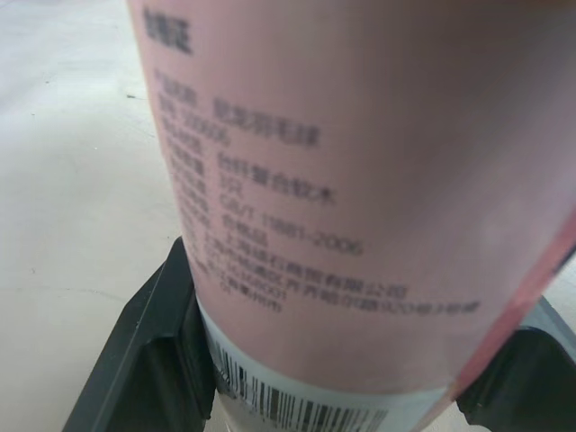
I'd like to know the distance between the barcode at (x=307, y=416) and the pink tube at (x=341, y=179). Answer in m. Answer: about 0.040 m
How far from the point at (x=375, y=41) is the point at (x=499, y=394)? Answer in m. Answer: about 0.064 m
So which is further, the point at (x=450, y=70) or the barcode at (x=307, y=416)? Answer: the barcode at (x=307, y=416)
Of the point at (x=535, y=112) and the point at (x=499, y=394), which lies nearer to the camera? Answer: the point at (x=535, y=112)
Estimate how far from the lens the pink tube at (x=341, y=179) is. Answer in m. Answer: about 0.043 m
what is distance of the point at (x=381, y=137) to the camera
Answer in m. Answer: about 0.040 m
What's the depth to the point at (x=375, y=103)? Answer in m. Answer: about 0.038 m
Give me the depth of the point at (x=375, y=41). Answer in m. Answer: about 0.035 m
